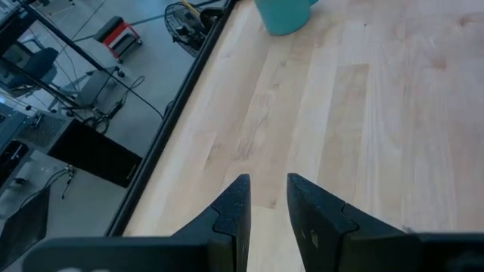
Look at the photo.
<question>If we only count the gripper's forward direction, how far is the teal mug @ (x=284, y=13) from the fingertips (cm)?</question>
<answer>Looks like 42.7 cm.</answer>
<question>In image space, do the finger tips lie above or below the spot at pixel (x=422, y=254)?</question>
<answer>In the shot, the finger tips are above the spot at pixel (x=422, y=254).</answer>
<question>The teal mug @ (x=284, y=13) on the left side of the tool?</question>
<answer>No.</answer>
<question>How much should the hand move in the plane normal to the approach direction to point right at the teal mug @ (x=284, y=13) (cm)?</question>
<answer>Go 6.6 cm right and 12.1 cm up.</answer>
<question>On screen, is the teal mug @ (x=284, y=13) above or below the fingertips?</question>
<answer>In the photo, the teal mug @ (x=284, y=13) is above the fingertips.</answer>
